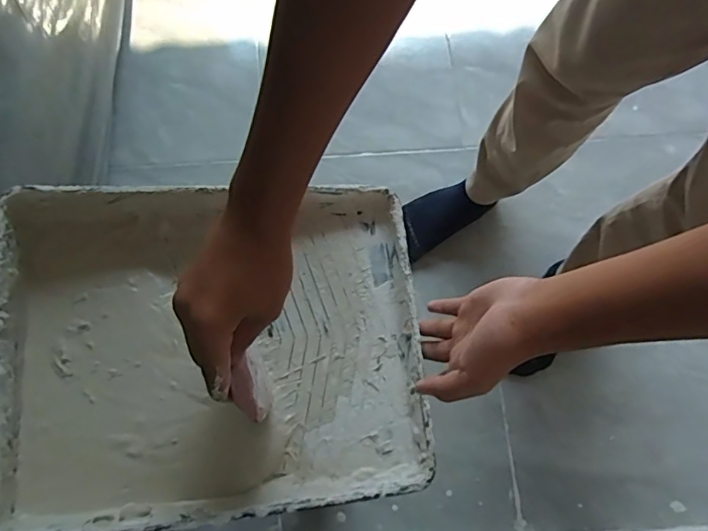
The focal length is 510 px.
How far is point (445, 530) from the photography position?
87.4 centimetres

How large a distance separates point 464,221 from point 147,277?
644 mm

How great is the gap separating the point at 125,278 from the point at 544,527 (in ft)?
2.609

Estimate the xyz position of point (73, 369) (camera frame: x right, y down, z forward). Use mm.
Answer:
(-244, 90, 432)

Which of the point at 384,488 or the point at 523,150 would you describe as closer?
the point at 384,488

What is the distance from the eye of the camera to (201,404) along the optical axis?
441mm

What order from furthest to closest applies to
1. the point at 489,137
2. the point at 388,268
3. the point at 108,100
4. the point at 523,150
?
the point at 108,100 → the point at 489,137 → the point at 523,150 → the point at 388,268

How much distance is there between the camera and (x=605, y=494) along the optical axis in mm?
906

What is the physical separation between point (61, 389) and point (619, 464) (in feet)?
2.895

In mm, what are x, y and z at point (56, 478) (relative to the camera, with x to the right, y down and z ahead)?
(-244, 174, 409)

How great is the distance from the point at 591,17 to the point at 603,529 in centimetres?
78.6

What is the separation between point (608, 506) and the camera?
903 millimetres

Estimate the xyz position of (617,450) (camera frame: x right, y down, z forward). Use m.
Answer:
(0.444, 0.313, 0.922)

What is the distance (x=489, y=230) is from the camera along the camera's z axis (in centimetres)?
97.3

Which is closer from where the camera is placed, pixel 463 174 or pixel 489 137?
pixel 489 137

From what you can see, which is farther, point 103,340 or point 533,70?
point 533,70

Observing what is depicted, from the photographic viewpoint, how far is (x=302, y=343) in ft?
1.569

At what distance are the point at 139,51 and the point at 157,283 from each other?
29.18 inches

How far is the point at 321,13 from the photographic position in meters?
0.286

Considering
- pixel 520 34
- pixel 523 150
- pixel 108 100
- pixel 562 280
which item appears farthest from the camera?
pixel 520 34

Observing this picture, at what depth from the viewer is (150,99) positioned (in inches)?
37.74

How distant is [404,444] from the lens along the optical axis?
0.475 m

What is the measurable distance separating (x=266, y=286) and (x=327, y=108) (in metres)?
0.122
